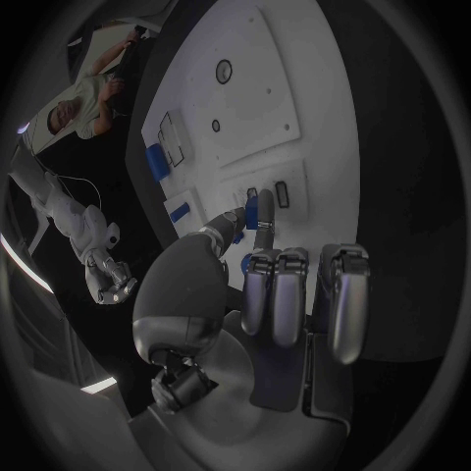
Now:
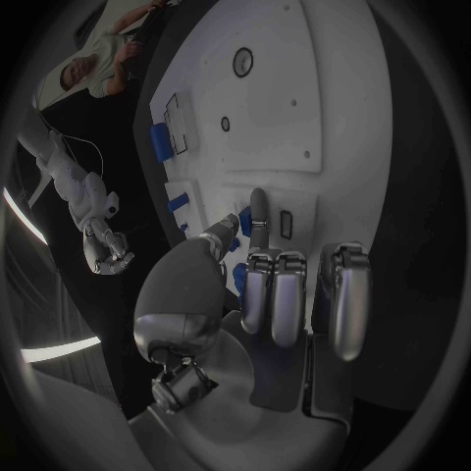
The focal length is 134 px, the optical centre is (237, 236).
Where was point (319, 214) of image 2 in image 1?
[308, 175]
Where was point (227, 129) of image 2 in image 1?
[217, 129]
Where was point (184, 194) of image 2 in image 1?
[184, 204]
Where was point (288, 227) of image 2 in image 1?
[285, 196]
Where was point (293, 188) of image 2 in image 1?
[282, 161]
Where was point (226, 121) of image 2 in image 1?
[216, 123]
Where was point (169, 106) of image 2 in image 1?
[162, 125]
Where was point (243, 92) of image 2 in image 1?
[228, 95]
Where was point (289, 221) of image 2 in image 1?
[284, 190]
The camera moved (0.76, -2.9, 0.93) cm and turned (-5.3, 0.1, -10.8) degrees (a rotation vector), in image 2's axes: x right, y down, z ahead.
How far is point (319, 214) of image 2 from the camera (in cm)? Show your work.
Same point in image 1: (308, 175)
Lens distortion: too large to triangulate
Estimated depth ≈ 10.0 cm
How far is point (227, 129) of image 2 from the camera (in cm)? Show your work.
Same point in image 1: (217, 129)
Lens distortion: too large to triangulate
Estimated depth ≈ 11.8 cm
